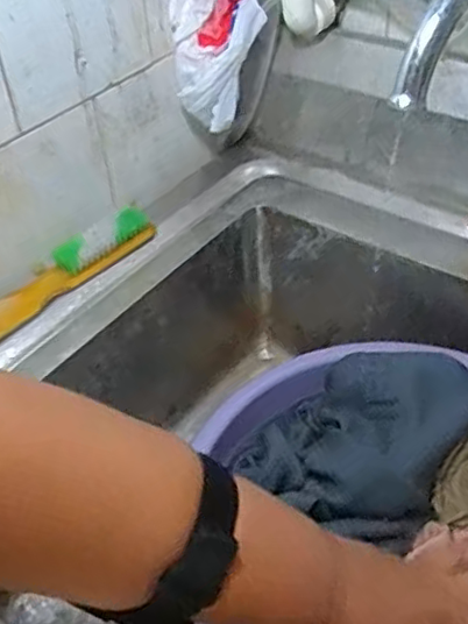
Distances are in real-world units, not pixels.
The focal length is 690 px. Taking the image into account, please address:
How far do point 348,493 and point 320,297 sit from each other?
0.247 m

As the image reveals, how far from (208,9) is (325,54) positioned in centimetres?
11.6

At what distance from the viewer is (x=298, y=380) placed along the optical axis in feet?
1.971

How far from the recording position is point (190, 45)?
0.598 m

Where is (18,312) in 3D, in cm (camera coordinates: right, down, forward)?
(-16.9, 0.0, 54.2)

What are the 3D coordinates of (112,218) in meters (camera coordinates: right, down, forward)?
(-0.108, -0.083, 0.608)

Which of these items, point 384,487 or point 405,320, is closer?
point 384,487

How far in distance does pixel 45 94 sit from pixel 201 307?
24.7 cm

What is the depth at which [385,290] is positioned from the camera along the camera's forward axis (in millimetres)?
632

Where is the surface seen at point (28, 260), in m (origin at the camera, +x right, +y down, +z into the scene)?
(-0.170, -0.043, 0.568)

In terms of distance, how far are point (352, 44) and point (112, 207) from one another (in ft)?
0.860

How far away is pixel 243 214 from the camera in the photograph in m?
0.656

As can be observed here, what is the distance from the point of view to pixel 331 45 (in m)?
0.626

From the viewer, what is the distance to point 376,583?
0.371m

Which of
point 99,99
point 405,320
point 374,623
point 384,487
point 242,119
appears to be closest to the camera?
point 374,623

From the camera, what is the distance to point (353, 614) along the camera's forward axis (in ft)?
1.147

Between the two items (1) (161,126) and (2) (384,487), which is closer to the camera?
(2) (384,487)

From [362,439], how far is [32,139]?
0.347 metres

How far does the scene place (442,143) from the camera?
60.1 centimetres

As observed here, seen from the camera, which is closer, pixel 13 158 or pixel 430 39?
pixel 430 39

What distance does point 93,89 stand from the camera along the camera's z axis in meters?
0.562

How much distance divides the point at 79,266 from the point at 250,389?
17.4 cm

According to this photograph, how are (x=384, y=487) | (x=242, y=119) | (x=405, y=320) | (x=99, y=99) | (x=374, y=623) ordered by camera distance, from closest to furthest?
(x=374, y=623)
(x=384, y=487)
(x=99, y=99)
(x=405, y=320)
(x=242, y=119)
